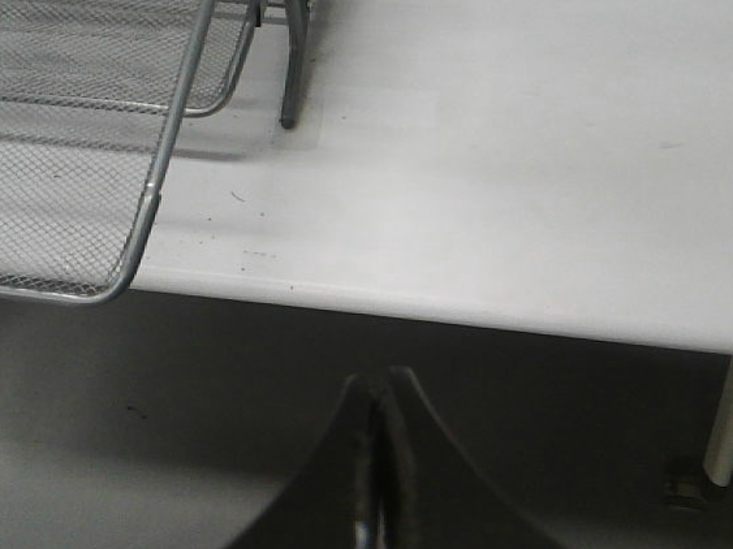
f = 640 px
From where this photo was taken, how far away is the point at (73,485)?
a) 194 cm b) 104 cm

b

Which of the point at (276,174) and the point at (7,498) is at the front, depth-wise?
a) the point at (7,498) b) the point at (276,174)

b

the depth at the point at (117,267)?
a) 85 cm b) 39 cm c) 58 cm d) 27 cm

d

